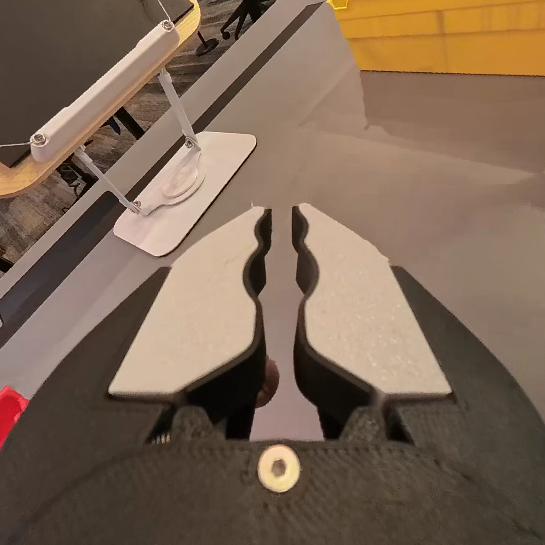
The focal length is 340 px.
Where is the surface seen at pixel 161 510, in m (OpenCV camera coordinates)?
(-0.015, 0.031, 0.049)

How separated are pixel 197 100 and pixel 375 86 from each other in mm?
385

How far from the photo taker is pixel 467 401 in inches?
2.50

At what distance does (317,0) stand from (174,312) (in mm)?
847

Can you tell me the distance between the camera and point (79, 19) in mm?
349

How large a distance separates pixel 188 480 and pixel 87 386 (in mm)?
30

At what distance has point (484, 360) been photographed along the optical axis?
0.229 feet

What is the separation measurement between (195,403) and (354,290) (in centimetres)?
4.5

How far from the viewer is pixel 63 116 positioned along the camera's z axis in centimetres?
32.0

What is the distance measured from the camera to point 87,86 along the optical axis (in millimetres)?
339

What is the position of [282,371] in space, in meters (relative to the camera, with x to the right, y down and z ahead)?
(0.009, 0.078, 0.284)

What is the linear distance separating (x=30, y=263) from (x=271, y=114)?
0.484 metres

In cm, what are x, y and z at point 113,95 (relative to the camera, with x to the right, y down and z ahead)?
(-17.0, -19.2, 34.4)

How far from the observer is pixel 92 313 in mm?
440

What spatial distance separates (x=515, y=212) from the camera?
10.16 inches

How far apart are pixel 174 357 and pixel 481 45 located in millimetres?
424

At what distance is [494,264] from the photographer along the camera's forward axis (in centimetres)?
24.7

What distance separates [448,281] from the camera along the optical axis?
0.257 metres
